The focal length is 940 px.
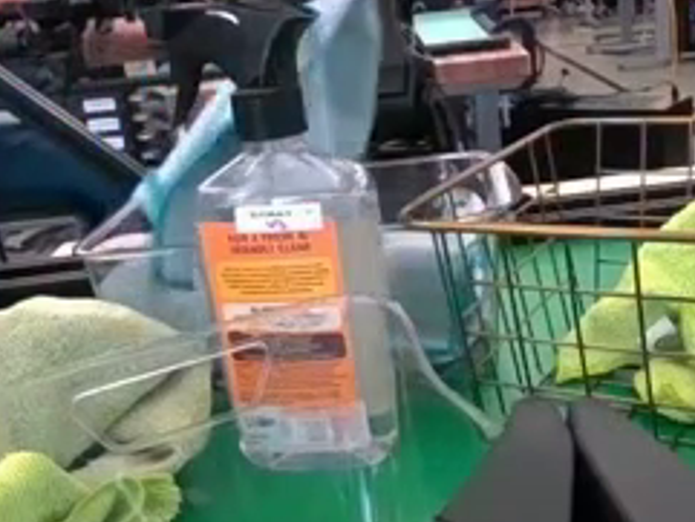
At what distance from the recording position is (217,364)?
47.6cm

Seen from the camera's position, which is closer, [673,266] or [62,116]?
[673,266]

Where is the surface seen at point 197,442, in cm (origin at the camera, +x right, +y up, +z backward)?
(-7.0, -8.7, -45.5)

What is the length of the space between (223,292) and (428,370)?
0.128 meters

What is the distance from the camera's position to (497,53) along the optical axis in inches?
77.09

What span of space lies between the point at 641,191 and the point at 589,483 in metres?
0.742

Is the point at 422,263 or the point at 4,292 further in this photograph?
the point at 4,292

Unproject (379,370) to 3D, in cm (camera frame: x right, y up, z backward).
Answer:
(1.7, -5.3, -45.3)

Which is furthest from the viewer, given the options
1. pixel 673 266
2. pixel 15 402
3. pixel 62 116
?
pixel 62 116

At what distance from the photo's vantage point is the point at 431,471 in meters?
0.446

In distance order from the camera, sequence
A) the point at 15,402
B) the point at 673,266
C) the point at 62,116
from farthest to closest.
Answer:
the point at 62,116
the point at 673,266
the point at 15,402

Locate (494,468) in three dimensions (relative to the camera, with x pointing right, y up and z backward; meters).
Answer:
(0.014, -0.019, -0.084)

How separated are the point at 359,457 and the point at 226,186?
5.71 inches

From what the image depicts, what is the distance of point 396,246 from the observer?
0.507 m

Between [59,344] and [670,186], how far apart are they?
58.2 cm

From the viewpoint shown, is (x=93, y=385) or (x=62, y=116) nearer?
(x=93, y=385)

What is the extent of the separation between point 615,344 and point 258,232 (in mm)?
209

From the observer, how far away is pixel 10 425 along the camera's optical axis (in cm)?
39.9

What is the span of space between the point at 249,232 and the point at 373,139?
1.075 feet

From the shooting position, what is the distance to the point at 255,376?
0.450m

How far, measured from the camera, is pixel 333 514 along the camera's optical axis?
425 millimetres

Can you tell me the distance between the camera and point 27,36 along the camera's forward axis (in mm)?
2099

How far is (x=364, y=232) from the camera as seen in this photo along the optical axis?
1.413 ft
